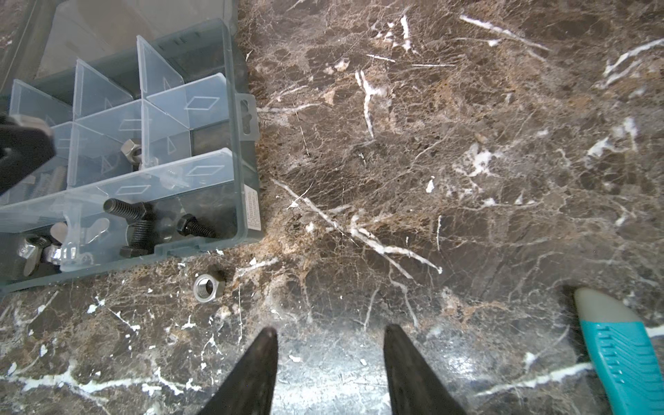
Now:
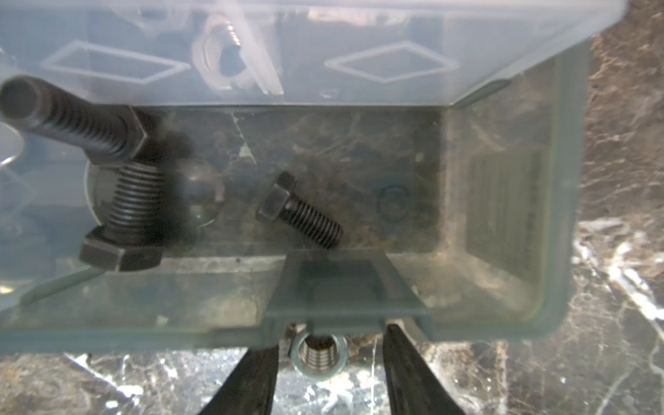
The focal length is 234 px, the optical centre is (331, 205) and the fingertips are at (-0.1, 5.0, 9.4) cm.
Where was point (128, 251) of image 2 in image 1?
[134, 250]
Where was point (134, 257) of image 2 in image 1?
[136, 252]
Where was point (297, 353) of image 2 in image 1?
[196, 288]
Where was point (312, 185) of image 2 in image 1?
[207, 218]
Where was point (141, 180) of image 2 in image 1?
[141, 225]
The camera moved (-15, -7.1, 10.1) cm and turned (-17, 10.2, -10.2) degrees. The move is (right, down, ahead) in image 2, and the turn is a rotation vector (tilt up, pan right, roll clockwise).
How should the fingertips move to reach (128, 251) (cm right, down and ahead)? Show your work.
Same point in image 1: (134, 250)
Lens distortion: small
Without the rotation = (134, 250) rotated by (17, -10.2, 10.2) degrees = (47, 135)
Shift in y = 135 - 251 = -116 px
Pixels from centre = 135 - 205 = -70 px
Depth = (focal length * move down - pixels from centre * move ahead) / shift = (234 * (-7.1) - (-70) * 10.1) / (-116) = (-1661.4 - (-707)) / (-116) = -954.4 / (-116) = 8.2 cm
Right of the camera = (x - centre x) * depth / focal length = (128 - 331) * 8.2 / 234 = -7.1 cm
Down from the camera = (y - centre y) * depth / focal length = (251 - 205) * 8.2 / 234 = 1.6 cm
Offset = (right, down, depth) - fingertips = (-7.1, 1.6, 8.2) - (-0.1, 5.0, 9.4) = (-7.0, -3.4, -1.2) cm
Between the fingers? no
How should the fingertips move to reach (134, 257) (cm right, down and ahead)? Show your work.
Same point in image 1: (136, 252)
Lens distortion: small
Without the rotation = (136, 252) rotated by (17, -10.2, 10.2) degrees = (50, 138)
Shift in y = 138 - 257 = -119 px
Pixels from centre = 138 - 205 = -67 px
Depth = (focal length * move down - pixels from centre * move ahead) / shift = (234 * (-7.1) - (-67) * 10.1) / (-119) = (-1661.4 - (-676.7)) / (-119) = -984.7 / (-119) = 8.3 cm
Right of the camera = (x - centre x) * depth / focal length = (134 - 331) * 8.3 / 234 = -7.0 cm
Down from the camera = (y - centre y) * depth / focal length = (257 - 205) * 8.3 / 234 = 1.8 cm
Offset = (right, down, depth) - fingertips = (-7.0, 1.8, 8.3) - (-0.1, 5.0, 9.4) = (-6.9, -3.2, -1.1) cm
Between the fingers? no
